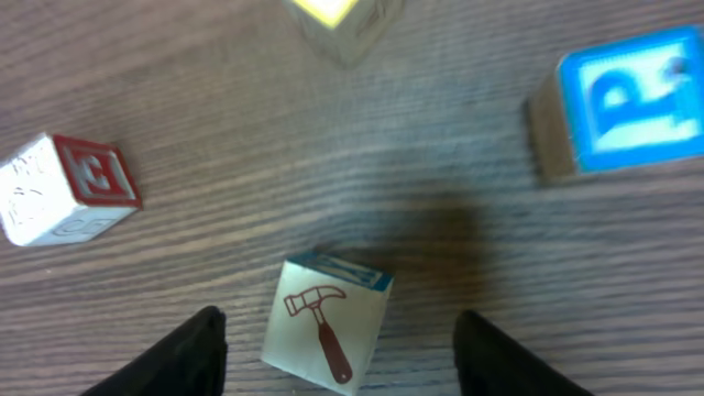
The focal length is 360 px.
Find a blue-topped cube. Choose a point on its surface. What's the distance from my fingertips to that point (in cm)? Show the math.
Where the fingertips would meet: at (347, 327), depth ≈ 9.5 cm
Blue-topped cube: at (617, 106), depth ≈ 8.5 cm
Ahead = object depth − fingertip depth = 8.5 − 9.5 = -1.0 cm
Right of the fingertips ≈ 6.5 cm
Down from the fingertips ≈ -5.7 cm
Total distance = √(ahead² + right² + down²) = √((-1.0)² + 6.5² + (-5.7)²) = 8.7 cm
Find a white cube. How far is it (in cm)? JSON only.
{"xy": [69, 194], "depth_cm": 12.1}
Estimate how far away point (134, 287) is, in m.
0.148
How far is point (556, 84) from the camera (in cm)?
9.2
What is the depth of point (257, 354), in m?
0.134
